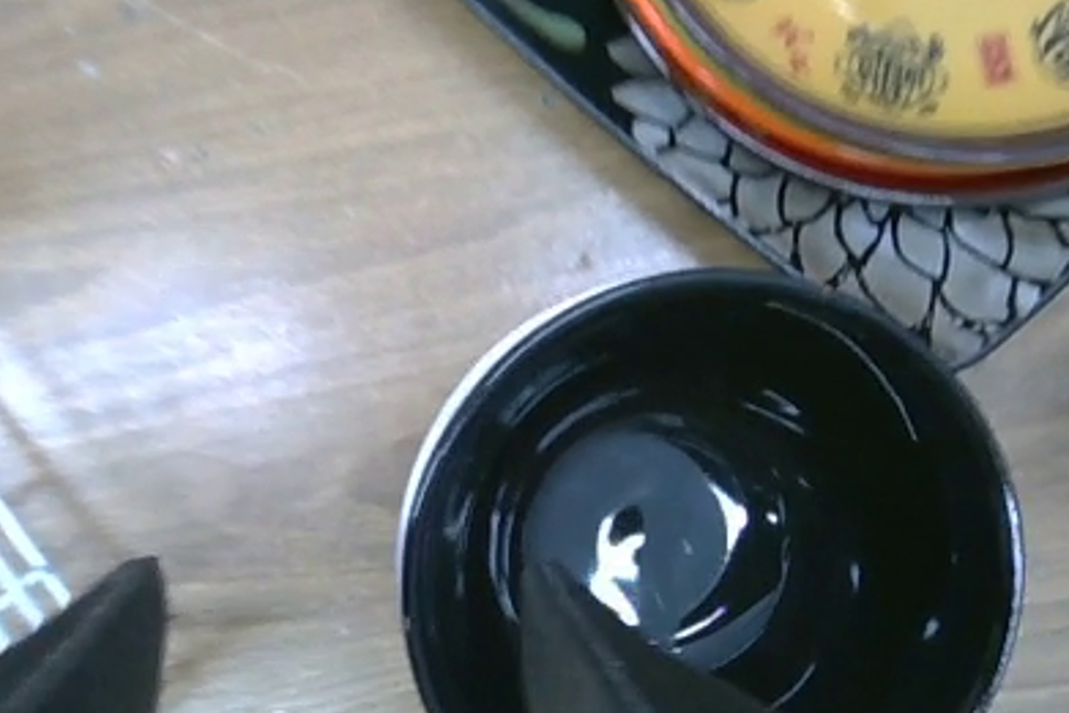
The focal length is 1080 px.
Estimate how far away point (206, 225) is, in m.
0.281
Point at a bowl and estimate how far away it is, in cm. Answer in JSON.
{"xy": [764, 473], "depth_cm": 23.5}
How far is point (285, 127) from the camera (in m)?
0.278
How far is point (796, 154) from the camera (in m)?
0.229
